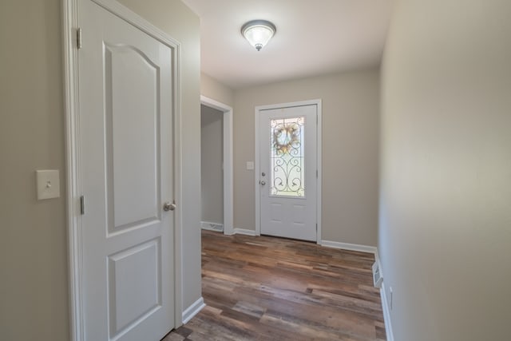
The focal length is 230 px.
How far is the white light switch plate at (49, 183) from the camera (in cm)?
102.4
